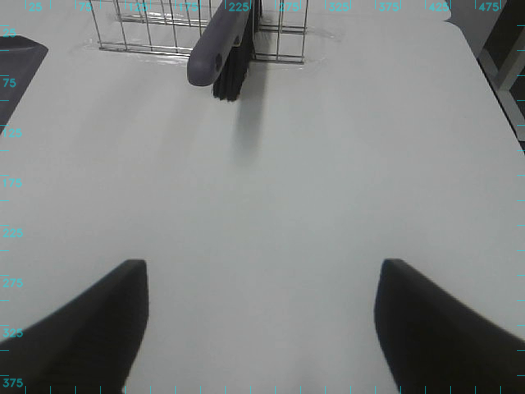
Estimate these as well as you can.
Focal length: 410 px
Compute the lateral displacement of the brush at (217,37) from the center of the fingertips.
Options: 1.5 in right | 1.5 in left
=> 1.5 in left
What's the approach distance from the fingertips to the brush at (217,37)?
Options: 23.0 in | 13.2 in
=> 13.2 in
